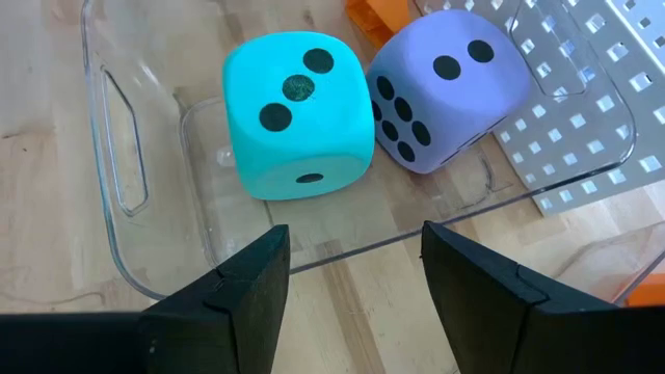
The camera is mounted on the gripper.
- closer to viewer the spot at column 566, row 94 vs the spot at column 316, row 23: the spot at column 566, row 94
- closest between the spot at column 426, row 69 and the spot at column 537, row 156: the spot at column 426, row 69
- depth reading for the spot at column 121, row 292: 21.9 centimetres
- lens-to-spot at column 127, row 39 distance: 27.9 centimetres
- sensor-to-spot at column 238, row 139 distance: 17.9 centimetres
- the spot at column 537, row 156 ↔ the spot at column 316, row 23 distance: 21.6 centimetres
